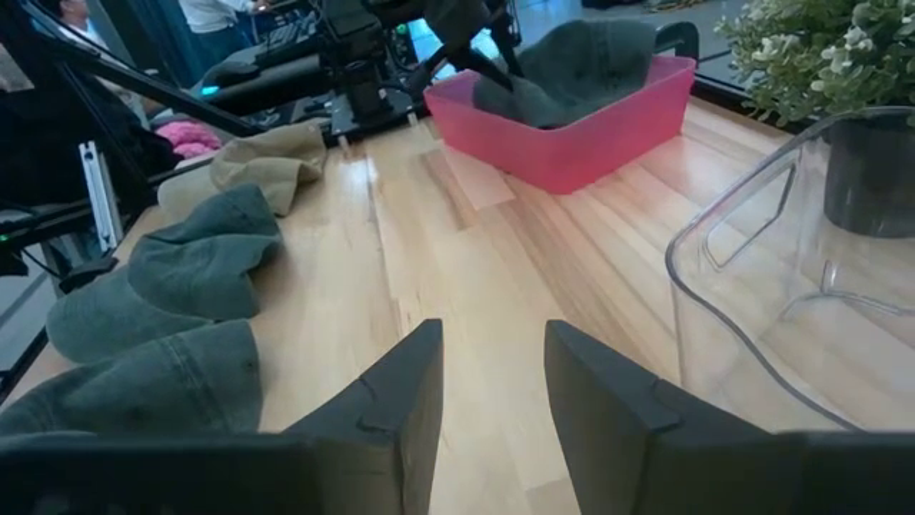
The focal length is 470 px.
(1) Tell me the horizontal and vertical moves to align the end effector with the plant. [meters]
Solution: 0.170 m right and 0.073 m up
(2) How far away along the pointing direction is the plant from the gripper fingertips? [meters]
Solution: around 0.152 m
